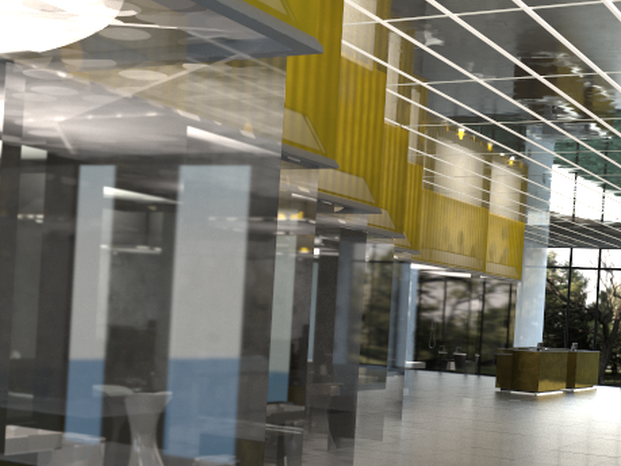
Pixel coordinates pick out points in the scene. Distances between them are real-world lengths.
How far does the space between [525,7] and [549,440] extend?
1299cm

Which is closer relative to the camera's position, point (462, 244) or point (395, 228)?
point (395, 228)

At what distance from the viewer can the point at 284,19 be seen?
655cm

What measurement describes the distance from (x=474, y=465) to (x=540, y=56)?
276 inches

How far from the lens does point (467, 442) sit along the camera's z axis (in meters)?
23.0

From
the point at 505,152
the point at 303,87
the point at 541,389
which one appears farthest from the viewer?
the point at 541,389

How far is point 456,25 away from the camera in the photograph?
568 inches

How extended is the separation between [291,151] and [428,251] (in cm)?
2141

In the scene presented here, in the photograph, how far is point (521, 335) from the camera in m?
49.5

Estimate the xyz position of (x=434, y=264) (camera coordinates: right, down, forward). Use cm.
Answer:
(338, 92, 3272)

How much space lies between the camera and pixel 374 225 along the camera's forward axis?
69.2ft

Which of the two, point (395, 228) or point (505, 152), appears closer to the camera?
point (395, 228)

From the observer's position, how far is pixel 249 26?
633cm

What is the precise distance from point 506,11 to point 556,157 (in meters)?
11.8

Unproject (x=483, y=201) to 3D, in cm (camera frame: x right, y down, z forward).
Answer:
(497, -88, 3473)

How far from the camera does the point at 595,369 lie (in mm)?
48715

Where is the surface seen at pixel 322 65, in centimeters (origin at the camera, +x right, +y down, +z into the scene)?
(10, -167, 1192)

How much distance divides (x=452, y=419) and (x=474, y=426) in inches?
58.4

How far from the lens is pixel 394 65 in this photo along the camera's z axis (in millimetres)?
16799

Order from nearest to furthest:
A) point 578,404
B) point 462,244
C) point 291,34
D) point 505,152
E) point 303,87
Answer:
point 291,34 → point 303,87 → point 505,152 → point 462,244 → point 578,404

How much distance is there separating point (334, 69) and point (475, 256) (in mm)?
24313

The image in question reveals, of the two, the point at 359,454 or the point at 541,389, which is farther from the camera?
the point at 541,389

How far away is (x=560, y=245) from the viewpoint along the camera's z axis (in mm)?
51566
